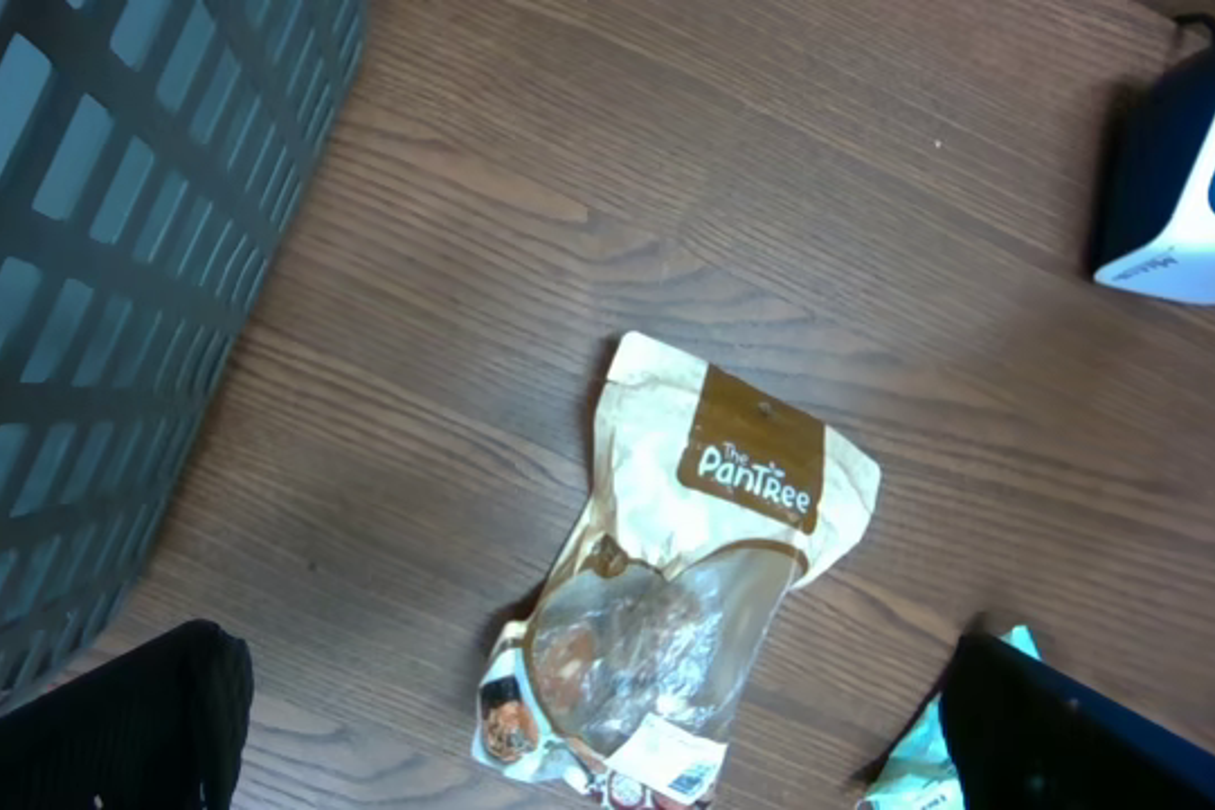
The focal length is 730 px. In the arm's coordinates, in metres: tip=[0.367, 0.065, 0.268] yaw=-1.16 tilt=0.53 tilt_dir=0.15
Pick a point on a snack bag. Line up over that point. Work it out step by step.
Snack bag: at (734, 487)
Going straight down, the gripper lands at: (504, 502)
Error right in the picture ≈ 0.101 m
Error up in the picture ≈ 0.012 m
Picture right, in the arm's axes = (cos(yaw), sin(yaw)) = (cos(-1.16), sin(-1.16)) = (0.399, -0.917)
Picture up, in the arm's axes = (-sin(yaw), cos(yaw)) = (0.917, 0.399)
Move = error right × picture right + error up × picture up = 0.101 × (0.399, -0.917) + 0.012 × (0.917, 0.399) = (0.051, -0.088) m
New position = tip + move = (0.367, 0.065) + (0.051, -0.088) = (0.418, -0.023) m
Length of the move = √(0.051² + (-0.088)²) = 0.102 m
Lined up already (within 0.02 m)? 0.102 ≥ 0.02, so no
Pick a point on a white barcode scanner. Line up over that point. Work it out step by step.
White barcode scanner: at (1204, 192)
Going straight down, the gripper lands at: (504, 502)
Error right in the picture ≈ 0.331 m
Error up in the picture ≈ 0.156 m
Picture right, in the arm's axes = (cos(yaw), sin(yaw)) = (cos(-1.16), sin(-1.16)) = (0.399, -0.917)
Picture up, in the arm's axes = (-sin(yaw), cos(yaw)) = (0.917, 0.399)
Move = error right × picture right + error up × picture up = 0.331 × (0.399, -0.917) + 0.156 × (0.917, 0.399) = (0.275, -0.241) m
New position = tip + move = (0.367, 0.065) + (0.275, -0.241) = (0.642, -0.176) m
Length of the move = √(0.275² + (-0.241)²) = 0.366 m
Lined up already (within 0.02 m)? 0.366 ≥ 0.02, so no
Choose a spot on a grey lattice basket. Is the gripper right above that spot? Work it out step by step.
Grey lattice basket: at (100, 133)
Going straight down, the gripper lands at: (504, 502)
Error right in the picture ≈ -0.101 m
Error up in the picture ≈ 0.097 m
Picture right, in the arm's axes = (cos(yaw), sin(yaw)) = (cos(-1.16), sin(-1.16)) = (0.399, -0.917)
Picture up, in the arm's axes = (-sin(yaw), cos(yaw)) = (0.917, 0.399)
Move = error right × picture right + error up × picture up = -0.101 × (0.399, -0.917) + 0.097 × (0.917, 0.399) = (0.049, 0.131) m
New position = tip + move = (0.367, 0.065) + (0.049, 0.131) = (0.416, 0.196) m
Length of the move = √(0.049² + 0.131²) = 0.140 m
Lined up (within 0.02 m)? 0.140 ≥ 0.02, so no
